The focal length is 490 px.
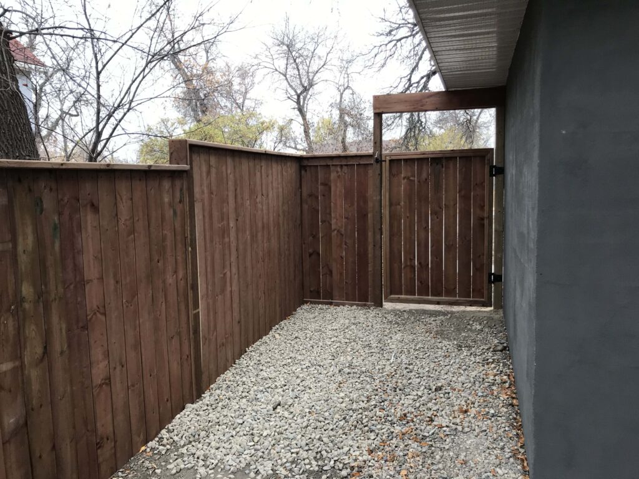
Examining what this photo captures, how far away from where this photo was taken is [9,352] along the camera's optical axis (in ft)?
5.79

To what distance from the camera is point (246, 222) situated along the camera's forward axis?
3.96 m

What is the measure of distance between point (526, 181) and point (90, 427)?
233 centimetres

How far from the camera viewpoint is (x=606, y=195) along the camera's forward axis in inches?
71.1

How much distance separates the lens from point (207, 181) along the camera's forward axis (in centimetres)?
329

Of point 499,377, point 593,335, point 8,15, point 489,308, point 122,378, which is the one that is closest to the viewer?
point 593,335

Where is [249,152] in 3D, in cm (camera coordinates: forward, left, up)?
(400, 57, 72)

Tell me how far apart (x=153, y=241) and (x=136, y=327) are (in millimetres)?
463

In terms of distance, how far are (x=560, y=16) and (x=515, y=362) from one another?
2.09 meters

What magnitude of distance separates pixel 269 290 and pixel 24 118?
7.64ft

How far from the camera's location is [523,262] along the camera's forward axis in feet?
7.99

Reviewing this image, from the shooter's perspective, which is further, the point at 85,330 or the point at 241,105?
the point at 241,105

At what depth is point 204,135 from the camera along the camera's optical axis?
9898mm

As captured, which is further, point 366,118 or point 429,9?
point 366,118

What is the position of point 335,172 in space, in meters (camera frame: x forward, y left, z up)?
(5.31, -0.17, 0.73)

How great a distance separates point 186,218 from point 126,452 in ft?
4.36

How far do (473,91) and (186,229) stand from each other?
125 inches

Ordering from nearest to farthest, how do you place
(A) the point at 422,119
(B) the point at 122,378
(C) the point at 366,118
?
(B) the point at 122,378 < (A) the point at 422,119 < (C) the point at 366,118

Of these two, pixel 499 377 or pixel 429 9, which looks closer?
pixel 429 9

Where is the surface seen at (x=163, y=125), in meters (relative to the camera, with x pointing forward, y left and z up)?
(11.11, 3.57, 2.60)

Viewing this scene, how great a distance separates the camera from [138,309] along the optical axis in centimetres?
252

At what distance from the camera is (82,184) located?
2.13m

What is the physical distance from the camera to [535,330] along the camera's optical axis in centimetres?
193
